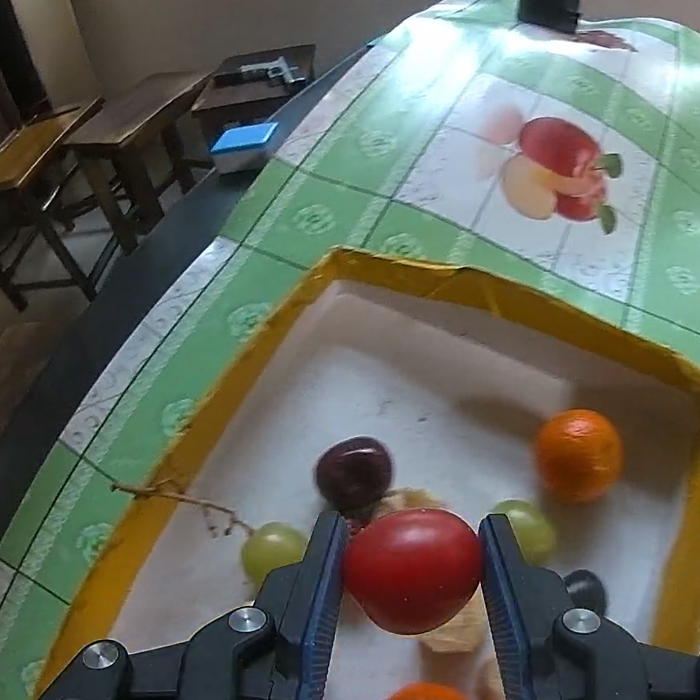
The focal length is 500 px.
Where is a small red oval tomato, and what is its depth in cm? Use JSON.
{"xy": [414, 567], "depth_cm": 10.2}
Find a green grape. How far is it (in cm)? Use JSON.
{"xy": [535, 534], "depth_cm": 17.1}
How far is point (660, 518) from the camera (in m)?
0.190
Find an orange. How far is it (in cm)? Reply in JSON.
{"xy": [579, 443], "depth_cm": 17.5}
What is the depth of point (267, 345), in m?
0.196
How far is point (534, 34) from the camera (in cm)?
30.4
